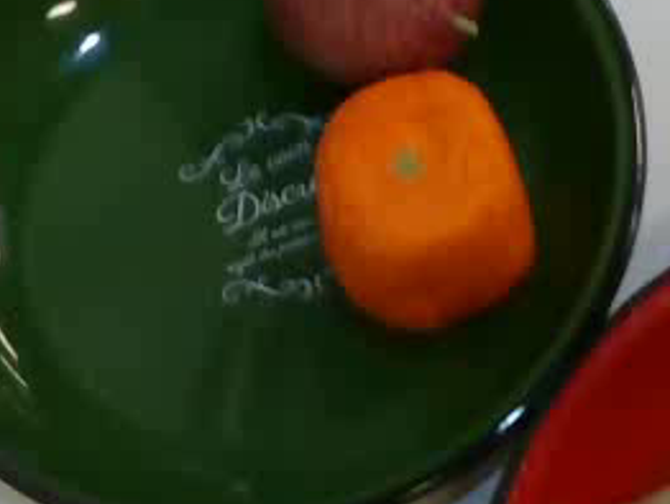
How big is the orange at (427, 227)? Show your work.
True size ~ 6.8 cm
Edges: (380, 84), (458, 319)
Size in pixels = sqrt((458 - 380)**2 + (319 - 84)**2) = 248 px
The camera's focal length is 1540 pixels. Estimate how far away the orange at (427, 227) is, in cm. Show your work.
Depth = focal length * true size / size in pixels = 1540 * 6.8 / 248 = 42.2 cm
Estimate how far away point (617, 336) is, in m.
0.400
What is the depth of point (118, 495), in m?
0.418
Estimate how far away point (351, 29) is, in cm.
43.5
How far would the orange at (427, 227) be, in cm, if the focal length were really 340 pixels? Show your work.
Depth = focal length * true size / size in pixels = 340 * 6.8 / 248 = 9.3 cm
